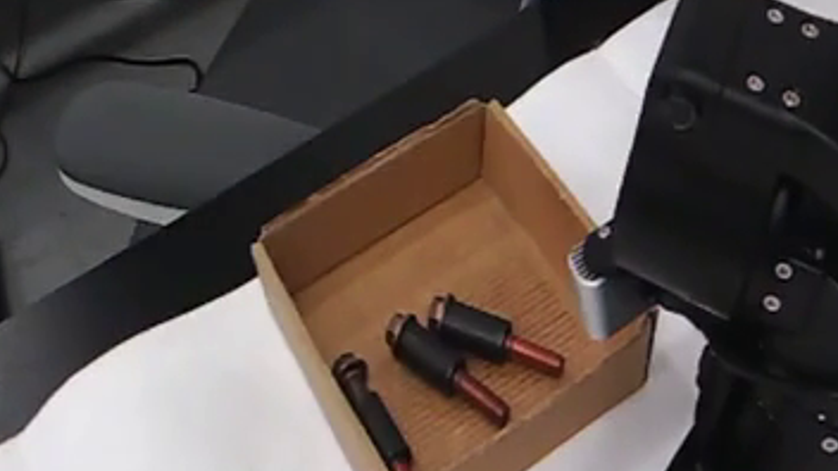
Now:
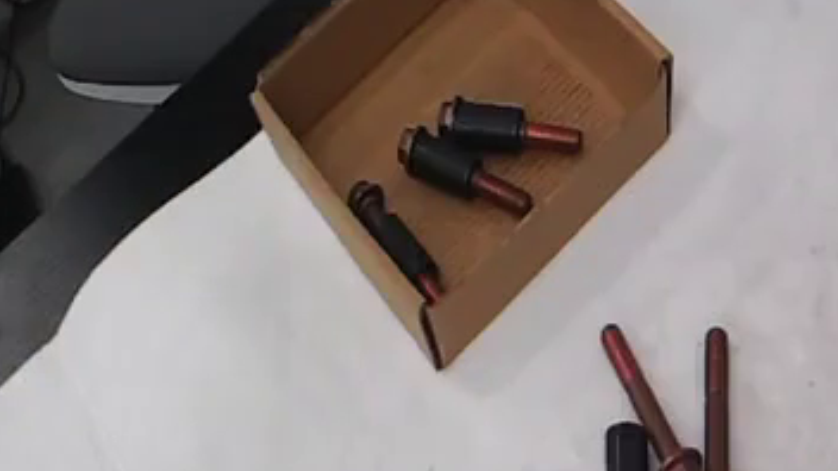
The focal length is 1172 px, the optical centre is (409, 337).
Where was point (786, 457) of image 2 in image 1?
out of view
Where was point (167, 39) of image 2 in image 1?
[178, 165]
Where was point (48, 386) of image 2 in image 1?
out of view
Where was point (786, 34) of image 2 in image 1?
hidden
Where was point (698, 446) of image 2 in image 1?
out of view
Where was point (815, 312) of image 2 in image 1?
out of view
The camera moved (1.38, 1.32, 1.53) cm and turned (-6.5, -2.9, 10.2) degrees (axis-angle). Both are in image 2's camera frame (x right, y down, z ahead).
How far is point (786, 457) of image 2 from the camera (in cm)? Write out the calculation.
Match in image 1: out of view, so can't triangulate
Depth by eye ≈ 43.5 cm
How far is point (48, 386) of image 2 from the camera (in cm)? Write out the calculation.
Match in image 1: out of view, so can't triangulate
Depth by eye ≈ 54.4 cm
